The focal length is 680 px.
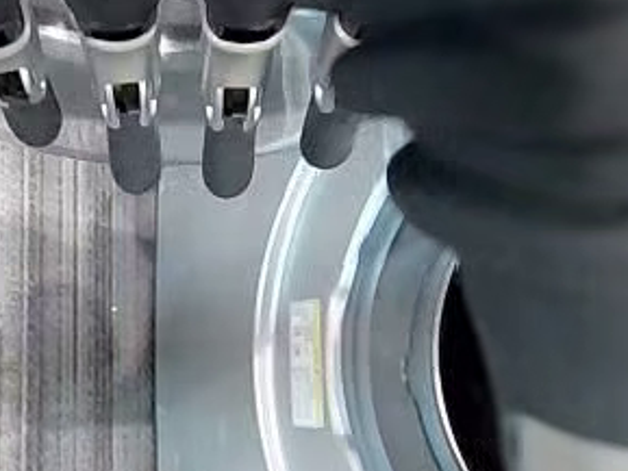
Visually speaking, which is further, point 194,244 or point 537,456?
point 194,244

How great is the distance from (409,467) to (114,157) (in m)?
0.309

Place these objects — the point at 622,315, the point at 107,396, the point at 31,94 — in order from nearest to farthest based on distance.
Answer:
the point at 622,315
the point at 31,94
the point at 107,396

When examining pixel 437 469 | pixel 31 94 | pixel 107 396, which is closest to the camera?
pixel 31 94

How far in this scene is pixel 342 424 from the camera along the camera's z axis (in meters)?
0.445

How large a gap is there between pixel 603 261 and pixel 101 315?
1.862 ft

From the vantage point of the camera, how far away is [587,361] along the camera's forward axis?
88 millimetres

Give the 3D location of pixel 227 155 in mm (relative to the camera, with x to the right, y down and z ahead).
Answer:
(-23, -21, 182)

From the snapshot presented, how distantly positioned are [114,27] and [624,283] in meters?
0.092

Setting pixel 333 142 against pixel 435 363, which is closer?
pixel 333 142

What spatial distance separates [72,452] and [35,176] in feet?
0.817

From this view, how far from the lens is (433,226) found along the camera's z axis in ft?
0.309

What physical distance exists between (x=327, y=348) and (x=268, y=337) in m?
0.063

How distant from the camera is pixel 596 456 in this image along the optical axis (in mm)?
92

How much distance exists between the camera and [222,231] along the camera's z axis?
1.907ft

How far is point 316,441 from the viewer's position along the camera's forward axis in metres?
0.459

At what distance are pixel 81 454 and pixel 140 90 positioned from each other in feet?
1.673

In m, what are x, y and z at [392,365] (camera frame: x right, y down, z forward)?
(0.047, 0.082, 0.434)

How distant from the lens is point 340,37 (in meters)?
0.092

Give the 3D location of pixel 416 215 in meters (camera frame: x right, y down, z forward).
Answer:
(0.013, -0.002, 0.096)

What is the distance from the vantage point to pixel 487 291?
93 millimetres

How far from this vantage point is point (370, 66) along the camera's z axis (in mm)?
84

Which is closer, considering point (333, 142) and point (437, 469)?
point (333, 142)
